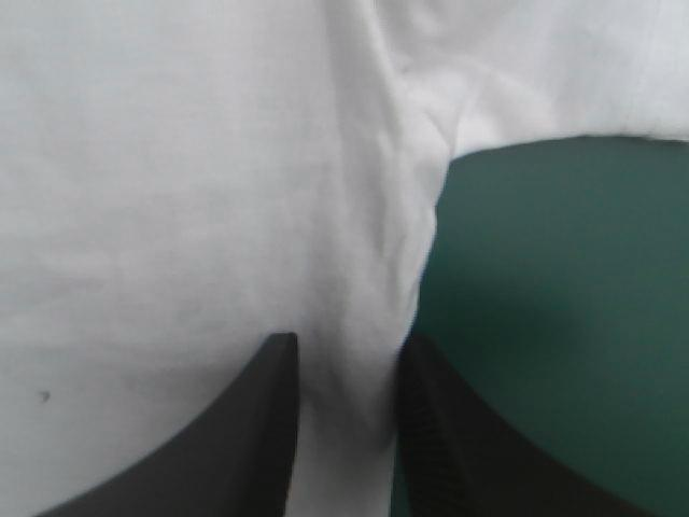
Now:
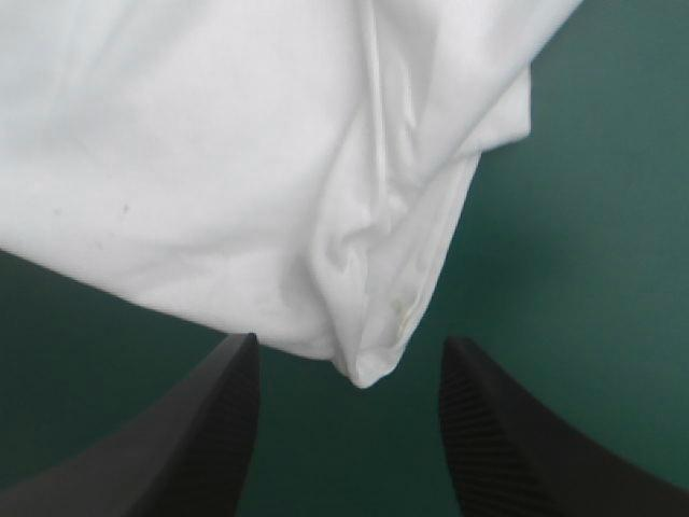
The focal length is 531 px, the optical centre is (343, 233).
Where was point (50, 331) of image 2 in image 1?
out of view
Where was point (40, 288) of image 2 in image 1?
out of view
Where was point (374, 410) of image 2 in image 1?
out of view
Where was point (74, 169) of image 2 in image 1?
out of view
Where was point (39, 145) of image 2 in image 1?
out of view
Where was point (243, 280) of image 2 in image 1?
out of view
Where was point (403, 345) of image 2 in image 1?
out of view
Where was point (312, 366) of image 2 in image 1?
out of view
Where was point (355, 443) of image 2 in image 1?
out of view
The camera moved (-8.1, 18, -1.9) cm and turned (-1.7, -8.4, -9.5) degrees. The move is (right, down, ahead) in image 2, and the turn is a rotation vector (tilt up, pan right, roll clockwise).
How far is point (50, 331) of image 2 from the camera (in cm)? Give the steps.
Same point in image 1: out of view, so can't triangulate
Depth ≈ 22.1 cm
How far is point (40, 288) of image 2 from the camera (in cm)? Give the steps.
Same point in image 1: out of view, so can't triangulate
Depth ≈ 21.8 cm
